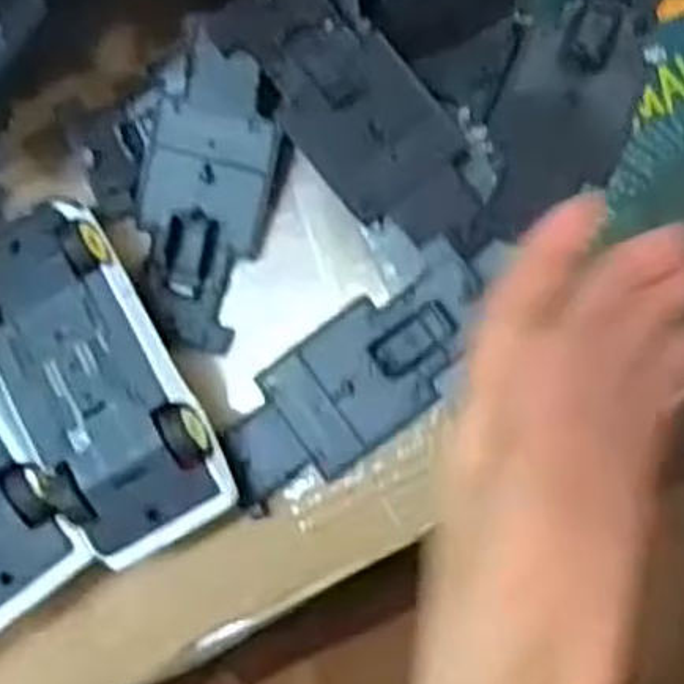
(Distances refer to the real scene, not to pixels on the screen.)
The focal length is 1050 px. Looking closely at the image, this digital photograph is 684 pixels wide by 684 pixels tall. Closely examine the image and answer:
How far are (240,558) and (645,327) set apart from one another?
0.182m

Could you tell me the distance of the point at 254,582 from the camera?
0.406m

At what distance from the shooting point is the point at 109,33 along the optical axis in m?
0.420

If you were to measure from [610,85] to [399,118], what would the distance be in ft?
0.261

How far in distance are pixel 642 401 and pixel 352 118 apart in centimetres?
14.9

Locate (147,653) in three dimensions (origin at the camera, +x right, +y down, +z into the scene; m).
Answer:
(-0.072, 0.117, 0.412)

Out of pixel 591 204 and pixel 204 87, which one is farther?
pixel 204 87

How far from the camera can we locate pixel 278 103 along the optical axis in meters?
0.383

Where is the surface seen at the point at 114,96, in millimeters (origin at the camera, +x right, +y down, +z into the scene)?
(-87, -95, 419)

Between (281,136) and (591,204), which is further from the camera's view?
(281,136)

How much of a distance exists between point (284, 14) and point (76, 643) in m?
0.245

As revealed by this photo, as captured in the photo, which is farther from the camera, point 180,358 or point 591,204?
point 180,358

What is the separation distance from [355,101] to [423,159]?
3.2cm

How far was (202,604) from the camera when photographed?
16.09 inches

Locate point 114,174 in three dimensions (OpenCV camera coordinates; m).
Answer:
(-0.085, -0.064, 0.410)

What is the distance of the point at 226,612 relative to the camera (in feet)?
1.344

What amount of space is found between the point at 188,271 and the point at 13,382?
73 mm

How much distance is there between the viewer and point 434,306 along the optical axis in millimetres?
385

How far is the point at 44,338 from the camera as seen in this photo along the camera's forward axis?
38.7cm

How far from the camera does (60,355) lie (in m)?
0.386

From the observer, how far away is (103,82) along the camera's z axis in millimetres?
422
